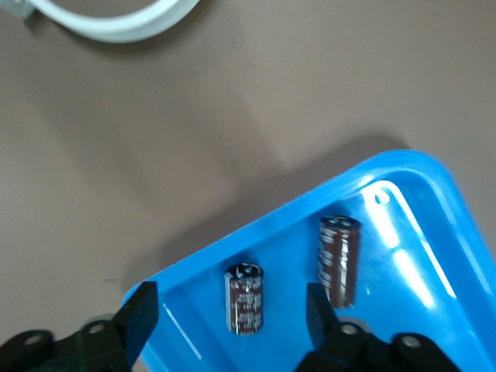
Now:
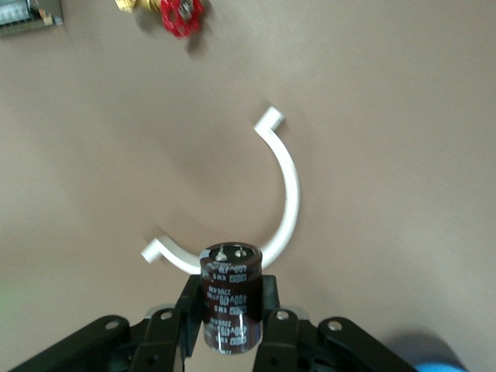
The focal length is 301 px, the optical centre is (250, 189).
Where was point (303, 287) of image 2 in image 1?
[229, 68]
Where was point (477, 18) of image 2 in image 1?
out of view
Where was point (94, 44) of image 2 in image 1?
out of view
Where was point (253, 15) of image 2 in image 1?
out of view
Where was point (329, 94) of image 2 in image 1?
out of view
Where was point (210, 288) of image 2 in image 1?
moved
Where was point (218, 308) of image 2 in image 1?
moved
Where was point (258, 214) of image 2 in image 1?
out of view
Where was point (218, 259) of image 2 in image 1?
moved
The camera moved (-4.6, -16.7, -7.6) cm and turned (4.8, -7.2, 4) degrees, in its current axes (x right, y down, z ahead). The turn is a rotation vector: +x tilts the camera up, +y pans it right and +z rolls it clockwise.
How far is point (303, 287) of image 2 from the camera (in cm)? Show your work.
Match in image 1: (229, 68)
Lens distortion: small
Without the rotation = (229, 68) rotated by (-4.8, 7.2, -4) degrees = (260, 97)
Disparity in y = 97 - 287 = -190 px
Pixels from centre = 97 - 189 = -92 px
Depth = (focal length · move down - pixels from centre · move ahead) / disparity = (301 · (-16.7) - (-92) · (-7.6)) / (-190) = (-5026.7 - 699.2) / (-190) = -5725.9 / (-190) = 30.1 cm
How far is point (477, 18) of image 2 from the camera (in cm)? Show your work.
Match in image 1: out of view, so can't triangulate
Depth ≈ 23.6 cm
